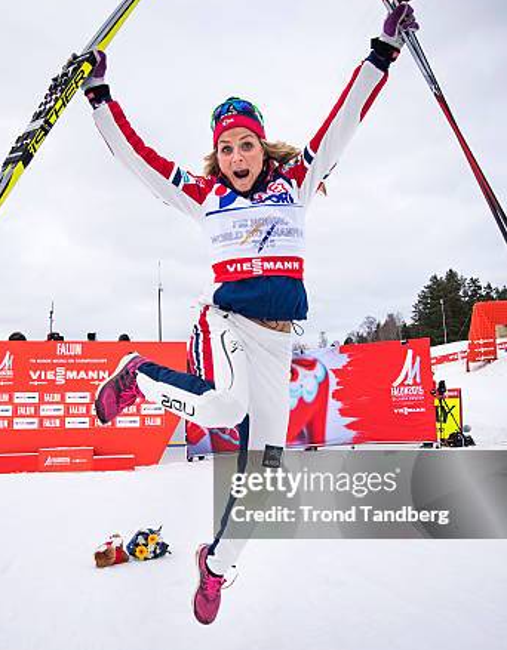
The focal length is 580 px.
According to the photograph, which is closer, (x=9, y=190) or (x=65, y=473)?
(x=9, y=190)

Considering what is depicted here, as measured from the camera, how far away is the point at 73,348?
8553 millimetres

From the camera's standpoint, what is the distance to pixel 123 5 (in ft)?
8.15

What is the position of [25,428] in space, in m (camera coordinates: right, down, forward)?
(-3.33, 1.52, 8.27)

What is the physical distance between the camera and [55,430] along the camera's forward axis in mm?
8334

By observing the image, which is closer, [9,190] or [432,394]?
[9,190]

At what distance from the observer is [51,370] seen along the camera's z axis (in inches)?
334

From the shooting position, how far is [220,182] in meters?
2.24

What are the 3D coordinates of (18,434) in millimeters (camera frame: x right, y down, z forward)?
(-3426, 1601, 8234)

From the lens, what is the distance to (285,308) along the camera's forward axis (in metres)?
2.08

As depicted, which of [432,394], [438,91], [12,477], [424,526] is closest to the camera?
[438,91]

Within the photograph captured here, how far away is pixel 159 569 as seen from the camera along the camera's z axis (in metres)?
3.21

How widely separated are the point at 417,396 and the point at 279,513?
577cm

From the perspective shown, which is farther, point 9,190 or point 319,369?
point 319,369

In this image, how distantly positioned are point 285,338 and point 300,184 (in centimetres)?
58

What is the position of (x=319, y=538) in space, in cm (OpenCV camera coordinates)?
(45, 146, 391)

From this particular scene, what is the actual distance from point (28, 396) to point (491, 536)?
21.9 ft

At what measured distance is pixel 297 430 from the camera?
30.4 ft

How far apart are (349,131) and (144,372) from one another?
1.19 meters

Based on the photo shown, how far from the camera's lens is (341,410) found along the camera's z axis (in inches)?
376

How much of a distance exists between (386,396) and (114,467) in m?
4.54

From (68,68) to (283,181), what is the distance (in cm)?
96

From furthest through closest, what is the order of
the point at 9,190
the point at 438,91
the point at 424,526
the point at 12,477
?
the point at 12,477, the point at 424,526, the point at 438,91, the point at 9,190
